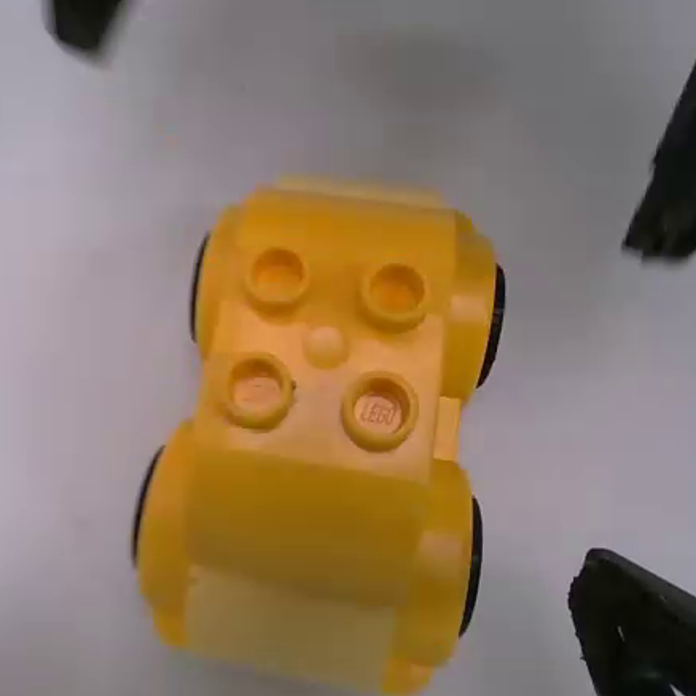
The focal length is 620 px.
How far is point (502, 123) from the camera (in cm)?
15.6
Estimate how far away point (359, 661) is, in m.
0.090
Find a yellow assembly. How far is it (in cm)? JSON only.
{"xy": [309, 518], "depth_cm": 8.0}
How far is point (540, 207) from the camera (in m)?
0.149
